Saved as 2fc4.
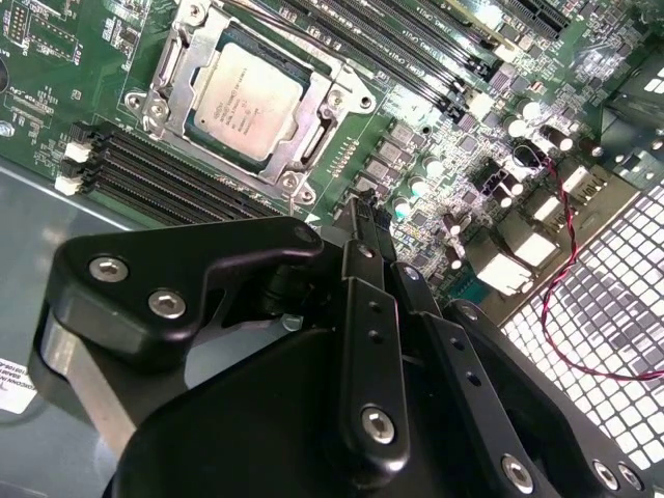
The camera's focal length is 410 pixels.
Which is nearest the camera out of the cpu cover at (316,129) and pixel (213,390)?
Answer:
pixel (213,390)
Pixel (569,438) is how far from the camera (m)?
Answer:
0.085 m
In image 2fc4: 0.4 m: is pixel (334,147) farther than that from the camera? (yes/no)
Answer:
no
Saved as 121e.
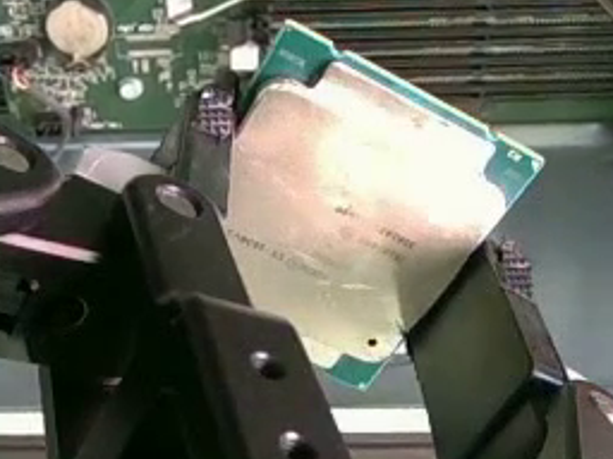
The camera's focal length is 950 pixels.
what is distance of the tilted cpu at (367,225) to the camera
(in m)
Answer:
0.153 m
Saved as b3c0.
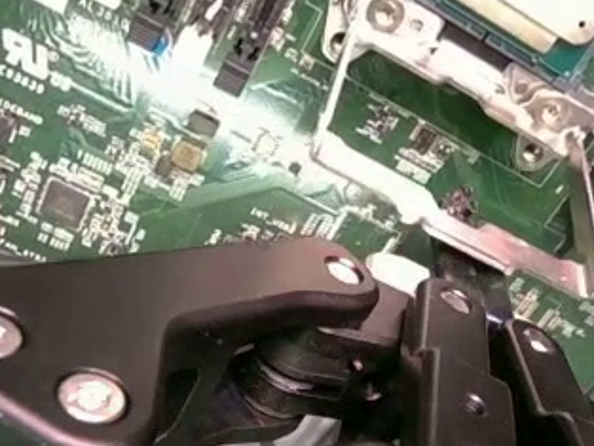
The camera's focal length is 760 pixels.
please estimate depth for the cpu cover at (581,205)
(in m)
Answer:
0.185 m
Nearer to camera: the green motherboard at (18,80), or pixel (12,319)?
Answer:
pixel (12,319)
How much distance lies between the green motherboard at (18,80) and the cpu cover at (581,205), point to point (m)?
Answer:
0.143 m
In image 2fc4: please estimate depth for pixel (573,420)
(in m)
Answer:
0.089 m
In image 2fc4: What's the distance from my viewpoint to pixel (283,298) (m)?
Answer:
0.111 m
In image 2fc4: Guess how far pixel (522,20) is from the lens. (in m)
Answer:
0.172 m
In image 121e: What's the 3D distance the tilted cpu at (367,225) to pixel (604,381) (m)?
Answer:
0.105 m
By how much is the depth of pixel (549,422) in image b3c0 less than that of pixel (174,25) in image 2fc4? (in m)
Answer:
0.072 m
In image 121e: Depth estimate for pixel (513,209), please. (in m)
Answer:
0.296 m
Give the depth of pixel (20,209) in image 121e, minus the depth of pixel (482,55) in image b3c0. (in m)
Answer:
-0.076 m
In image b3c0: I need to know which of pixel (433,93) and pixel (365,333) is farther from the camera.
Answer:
pixel (433,93)
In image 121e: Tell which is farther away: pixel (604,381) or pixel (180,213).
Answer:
pixel (604,381)
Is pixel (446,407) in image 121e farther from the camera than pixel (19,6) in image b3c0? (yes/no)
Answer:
no
